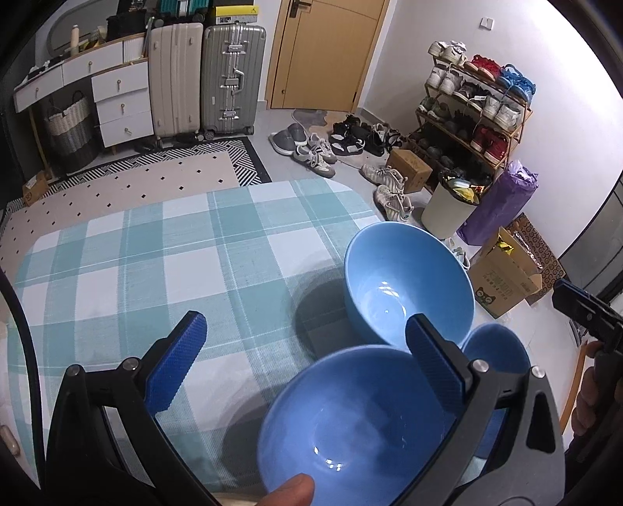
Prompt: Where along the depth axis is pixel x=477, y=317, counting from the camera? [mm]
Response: 968 mm

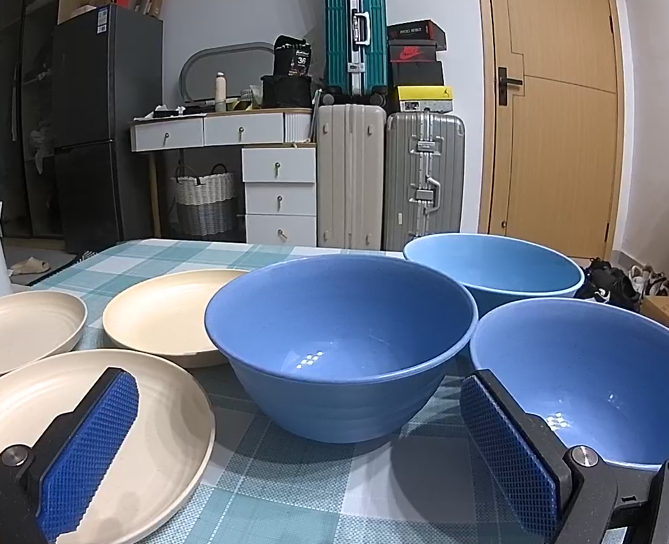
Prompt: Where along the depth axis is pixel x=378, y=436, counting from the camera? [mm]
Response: 219 mm

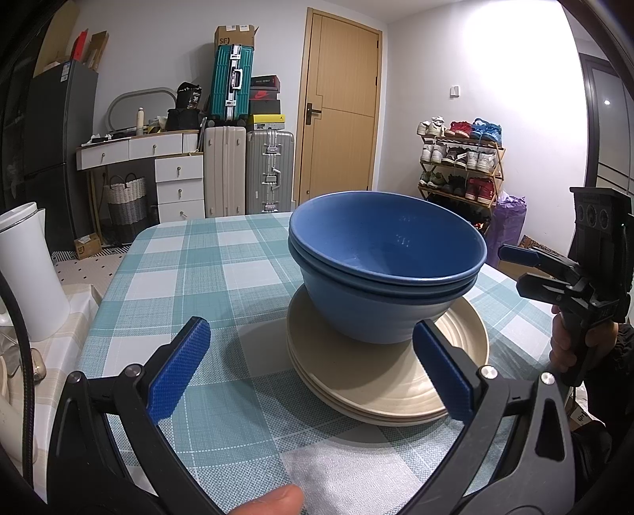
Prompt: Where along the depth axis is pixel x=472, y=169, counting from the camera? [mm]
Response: 1483 mm

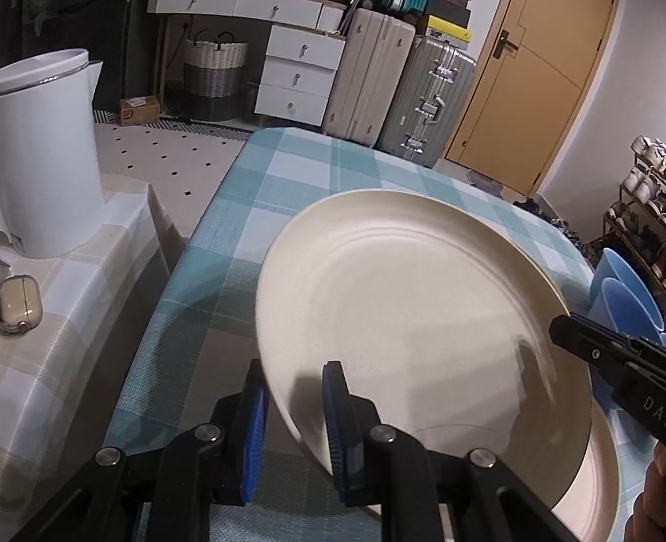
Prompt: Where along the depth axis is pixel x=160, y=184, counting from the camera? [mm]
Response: 1088 mm

